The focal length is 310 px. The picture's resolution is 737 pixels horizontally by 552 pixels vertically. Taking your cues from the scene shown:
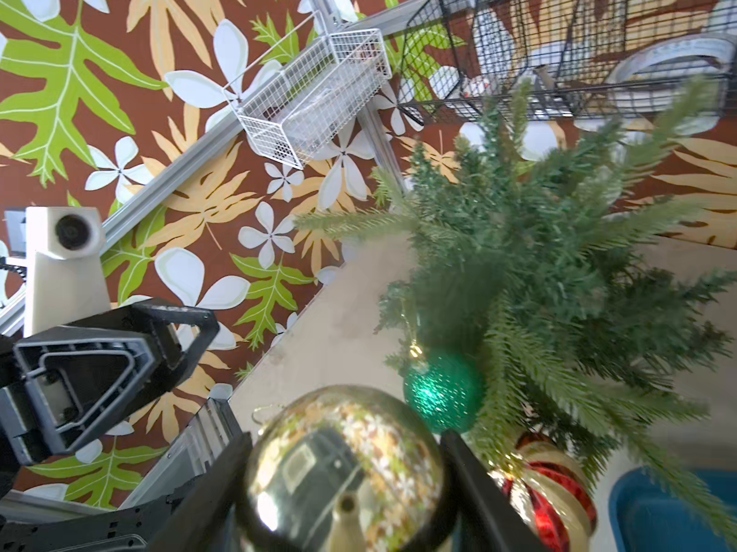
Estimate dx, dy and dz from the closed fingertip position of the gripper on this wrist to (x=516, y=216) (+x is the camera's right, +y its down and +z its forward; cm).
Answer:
(9.6, -8.4, 10.1)

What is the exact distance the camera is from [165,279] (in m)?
0.583

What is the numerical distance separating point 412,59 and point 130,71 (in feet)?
1.613

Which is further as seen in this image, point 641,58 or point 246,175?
point 246,175

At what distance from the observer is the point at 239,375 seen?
0.766m

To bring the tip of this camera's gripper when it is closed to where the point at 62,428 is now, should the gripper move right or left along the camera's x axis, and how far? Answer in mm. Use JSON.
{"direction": "left", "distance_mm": 156}

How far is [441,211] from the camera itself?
261 millimetres

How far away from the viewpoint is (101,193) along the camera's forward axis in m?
0.475

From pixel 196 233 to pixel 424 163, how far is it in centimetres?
52.7

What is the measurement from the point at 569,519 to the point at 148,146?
2.208 feet

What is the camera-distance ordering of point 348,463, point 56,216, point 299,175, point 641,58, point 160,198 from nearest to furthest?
point 348,463, point 56,216, point 641,58, point 160,198, point 299,175

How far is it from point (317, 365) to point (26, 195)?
550 millimetres

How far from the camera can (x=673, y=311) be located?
247 millimetres

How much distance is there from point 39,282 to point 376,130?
751mm

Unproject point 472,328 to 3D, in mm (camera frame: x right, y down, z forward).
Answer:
(86, 41, 270)

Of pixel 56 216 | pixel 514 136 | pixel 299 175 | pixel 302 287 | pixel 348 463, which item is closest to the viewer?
pixel 348 463

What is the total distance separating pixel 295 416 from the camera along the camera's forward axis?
0.243 feet

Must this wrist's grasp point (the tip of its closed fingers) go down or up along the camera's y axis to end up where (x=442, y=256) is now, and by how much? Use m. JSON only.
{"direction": "up", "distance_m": 0.064}

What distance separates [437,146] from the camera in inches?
28.83

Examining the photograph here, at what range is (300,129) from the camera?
1.650 ft

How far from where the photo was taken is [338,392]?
0.259ft

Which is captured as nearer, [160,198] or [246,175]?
[160,198]

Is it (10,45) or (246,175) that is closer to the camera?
(10,45)

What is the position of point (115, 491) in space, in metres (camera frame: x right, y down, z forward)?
(-0.558, 0.443, 0.632)

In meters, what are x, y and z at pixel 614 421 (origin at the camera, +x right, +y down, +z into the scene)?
(0.191, 0.106, 0.262)

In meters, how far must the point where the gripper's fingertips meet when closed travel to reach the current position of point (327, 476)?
0.034
